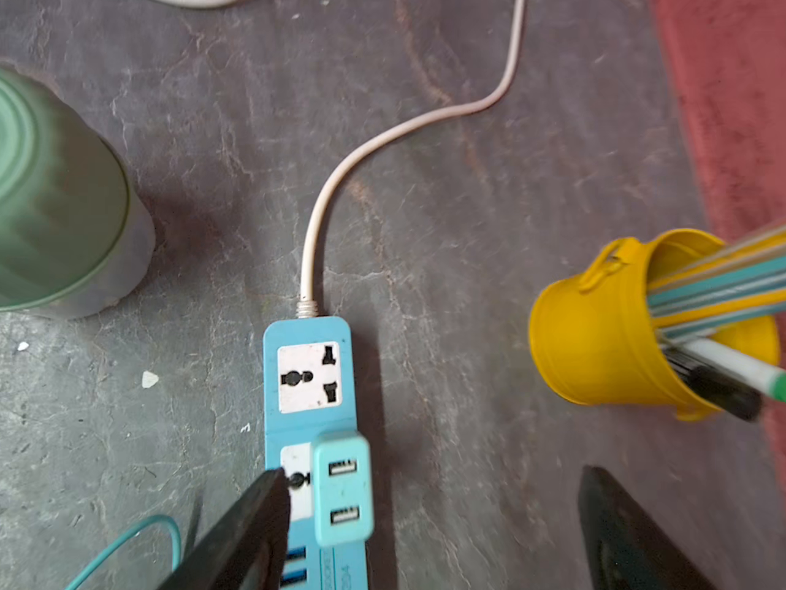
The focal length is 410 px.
### How far in front of the tool tip does the blue power strip sit along the tool axis, ignoring sideways offset? Answer in centimeters.
12.7

### how much further does the gripper need to advance to be level with the small teal plug adapter at column 341, row 454
Answer in centimeters.
6.8

### sideways offset the small teal plug adapter at column 341, row 454 vs gripper
Answer in centimeters.
4.3 to the left

### Sideways adjustment for the blue power strip? Answer in centimeters.
7.6 to the left

